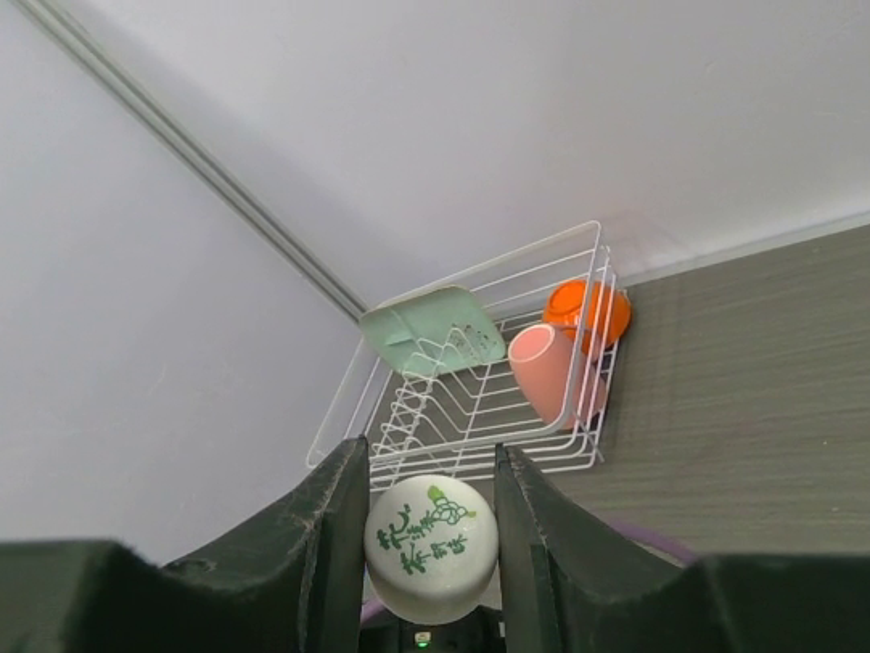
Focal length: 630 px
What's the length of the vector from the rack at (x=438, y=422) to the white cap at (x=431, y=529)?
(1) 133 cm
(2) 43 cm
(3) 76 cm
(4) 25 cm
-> (3)
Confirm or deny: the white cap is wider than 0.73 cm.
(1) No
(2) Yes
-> (2)
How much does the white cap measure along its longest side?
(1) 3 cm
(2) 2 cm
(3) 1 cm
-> (1)
